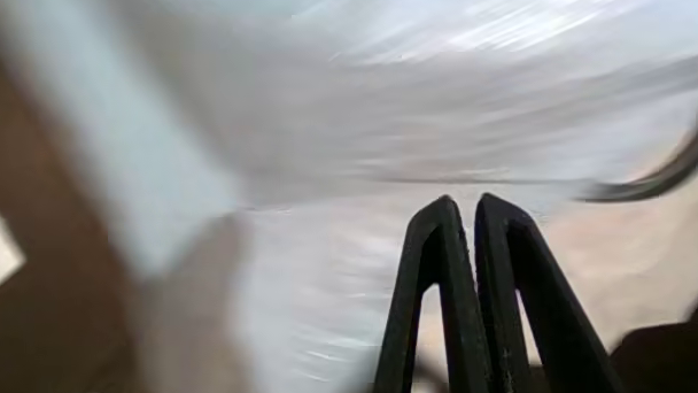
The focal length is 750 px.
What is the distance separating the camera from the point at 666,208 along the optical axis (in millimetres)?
596

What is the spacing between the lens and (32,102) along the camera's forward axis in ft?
1.303

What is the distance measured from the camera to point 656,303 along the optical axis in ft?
1.965

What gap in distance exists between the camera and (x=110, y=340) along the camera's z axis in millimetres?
419

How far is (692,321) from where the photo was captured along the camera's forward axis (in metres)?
0.619

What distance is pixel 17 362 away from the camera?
0.400 metres

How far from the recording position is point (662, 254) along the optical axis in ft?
1.966

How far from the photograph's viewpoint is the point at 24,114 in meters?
0.396

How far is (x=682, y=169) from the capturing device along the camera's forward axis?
0.589 metres
